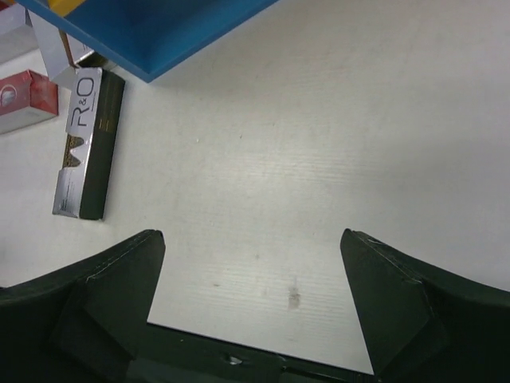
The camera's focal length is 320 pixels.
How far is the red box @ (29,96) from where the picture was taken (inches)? 16.1 in, roughly.
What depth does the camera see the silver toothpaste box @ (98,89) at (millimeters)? 370 mm, roughly.
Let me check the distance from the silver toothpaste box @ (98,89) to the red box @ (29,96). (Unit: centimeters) Somewhere around 11.9 cm.
